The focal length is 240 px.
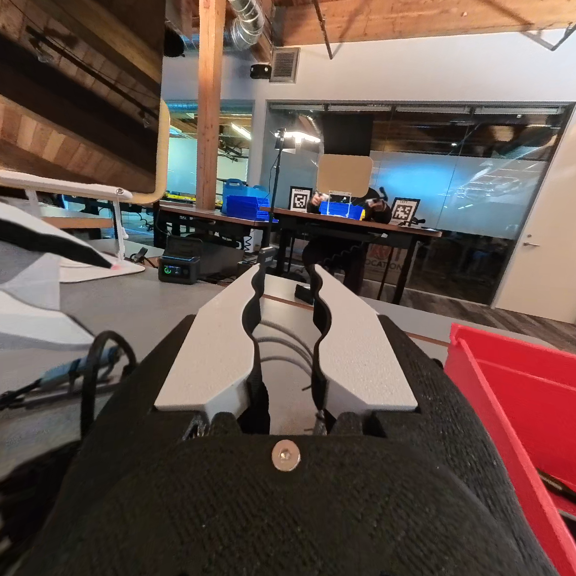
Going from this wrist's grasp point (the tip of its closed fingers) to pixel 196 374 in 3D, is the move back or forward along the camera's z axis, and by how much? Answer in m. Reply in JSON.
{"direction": "back", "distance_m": 0.081}

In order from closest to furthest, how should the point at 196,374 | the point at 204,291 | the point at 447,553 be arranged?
the point at 447,553 < the point at 196,374 < the point at 204,291

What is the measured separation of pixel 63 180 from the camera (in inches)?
17.74

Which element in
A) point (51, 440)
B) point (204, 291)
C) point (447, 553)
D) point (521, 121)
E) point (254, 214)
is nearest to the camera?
point (447, 553)

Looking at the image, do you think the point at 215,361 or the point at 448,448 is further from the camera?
the point at 215,361

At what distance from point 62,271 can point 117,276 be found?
91 millimetres

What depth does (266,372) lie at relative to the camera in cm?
27.7

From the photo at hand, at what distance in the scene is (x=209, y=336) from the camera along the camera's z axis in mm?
85

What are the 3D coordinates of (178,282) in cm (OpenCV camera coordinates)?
(-22.9, -1.1, 50.5)

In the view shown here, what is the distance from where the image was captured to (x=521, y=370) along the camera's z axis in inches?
7.72

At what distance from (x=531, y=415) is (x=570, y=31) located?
4.25 metres

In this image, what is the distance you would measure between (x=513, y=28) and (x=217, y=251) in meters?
4.21

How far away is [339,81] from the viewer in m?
3.31

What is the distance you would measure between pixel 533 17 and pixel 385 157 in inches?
69.94

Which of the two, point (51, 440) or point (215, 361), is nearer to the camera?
point (215, 361)

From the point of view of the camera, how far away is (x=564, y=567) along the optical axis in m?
0.06

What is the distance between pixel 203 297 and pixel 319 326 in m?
0.39

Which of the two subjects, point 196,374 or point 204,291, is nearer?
point 196,374

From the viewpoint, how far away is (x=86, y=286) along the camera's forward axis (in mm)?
430

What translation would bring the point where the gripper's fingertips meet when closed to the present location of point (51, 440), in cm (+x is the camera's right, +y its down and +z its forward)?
(-16.7, 12.2, 1.8)

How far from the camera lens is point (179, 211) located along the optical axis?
6.671ft

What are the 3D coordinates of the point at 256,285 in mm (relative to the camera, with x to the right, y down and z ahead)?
(-15, -1, 116)

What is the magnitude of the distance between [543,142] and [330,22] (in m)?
3.00

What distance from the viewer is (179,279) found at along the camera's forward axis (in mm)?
503

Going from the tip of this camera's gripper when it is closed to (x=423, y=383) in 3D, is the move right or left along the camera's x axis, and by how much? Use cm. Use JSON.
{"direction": "right", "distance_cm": 3.9}

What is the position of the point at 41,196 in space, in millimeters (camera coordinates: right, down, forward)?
(-2299, -854, 2251)

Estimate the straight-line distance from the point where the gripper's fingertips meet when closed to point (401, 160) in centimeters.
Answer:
398.4
